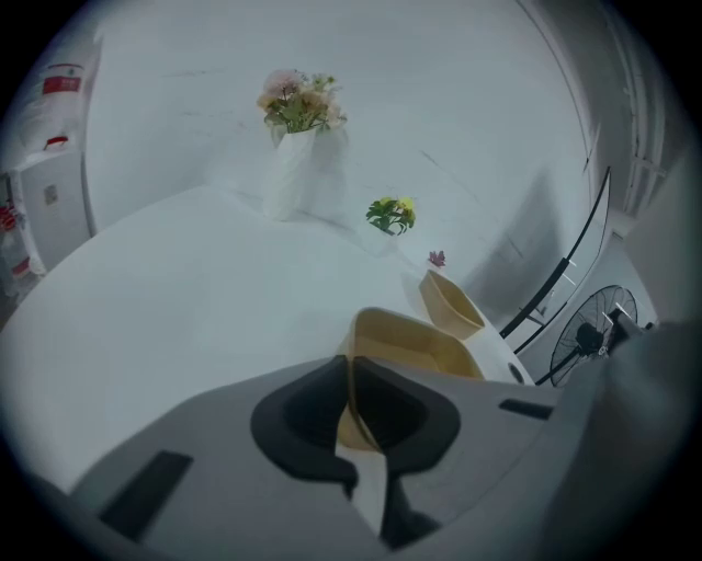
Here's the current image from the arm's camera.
pixel x=393, y=232 or pixel x=248, y=322 in front - pixel x=248, y=322
distance from pixel x=258, y=251 to pixel x=393, y=232 - 28.6 centimetres
camera depth of pixel x=219, y=251 - 20.2 centimetres
point-to-point distance pixel x=255, y=286–pixel x=248, y=322 - 5.3 centimetres
camera depth of pixel x=392, y=260 - 45.7 centimetres
pixel x=258, y=251 depth - 23.9 centimetres
pixel x=226, y=322 compared to pixel x=255, y=286, nearer - pixel x=226, y=322
